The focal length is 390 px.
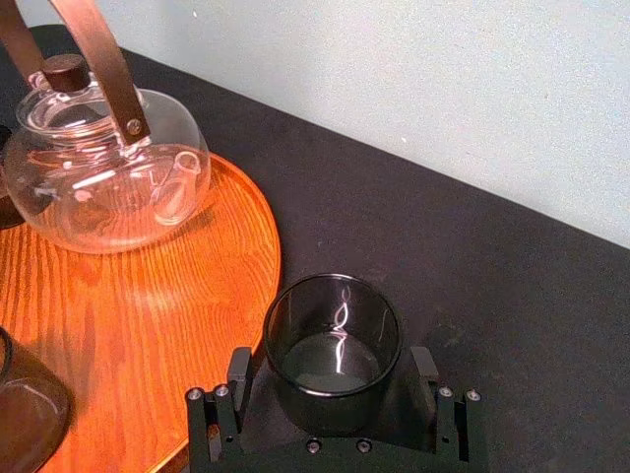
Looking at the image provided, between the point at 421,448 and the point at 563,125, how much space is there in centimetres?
23.8

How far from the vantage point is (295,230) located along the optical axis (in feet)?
1.02

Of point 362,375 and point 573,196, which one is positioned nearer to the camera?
point 362,375

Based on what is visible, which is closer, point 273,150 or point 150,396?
point 150,396

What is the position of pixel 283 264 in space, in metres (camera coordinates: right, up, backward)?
(-0.025, -0.016, -0.286)

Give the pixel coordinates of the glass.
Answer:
(333, 346)

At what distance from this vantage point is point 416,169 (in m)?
0.36

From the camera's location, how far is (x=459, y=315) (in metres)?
0.25

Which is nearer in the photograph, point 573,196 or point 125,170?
point 125,170

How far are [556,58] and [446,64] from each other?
2.99 inches

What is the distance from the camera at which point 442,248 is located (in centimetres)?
29.2

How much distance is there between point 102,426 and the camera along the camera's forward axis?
208mm

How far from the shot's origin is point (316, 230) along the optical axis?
309mm

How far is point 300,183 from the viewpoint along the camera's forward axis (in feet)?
1.15

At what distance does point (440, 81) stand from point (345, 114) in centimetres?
10.9

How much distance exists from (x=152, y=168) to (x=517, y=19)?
261 mm

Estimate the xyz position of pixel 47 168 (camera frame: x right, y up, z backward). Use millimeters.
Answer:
(-175, 48, -250)

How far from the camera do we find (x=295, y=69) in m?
0.40
